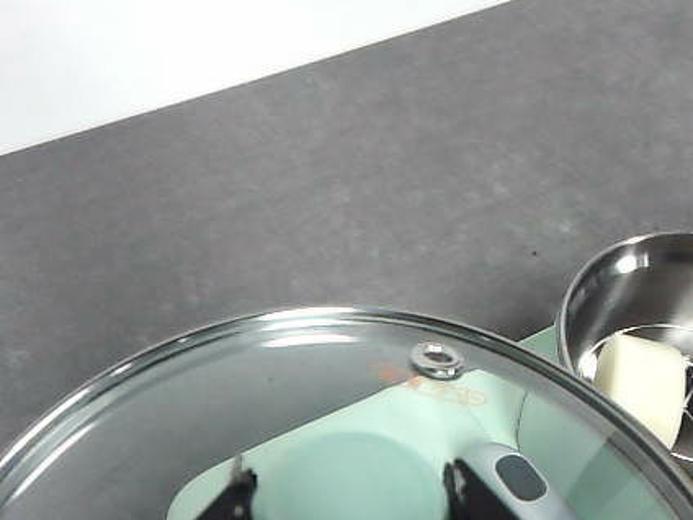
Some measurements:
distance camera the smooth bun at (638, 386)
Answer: 34.3 cm, roughly.
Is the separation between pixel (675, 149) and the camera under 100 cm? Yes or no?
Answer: Yes.
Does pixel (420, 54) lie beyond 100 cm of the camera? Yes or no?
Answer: No.
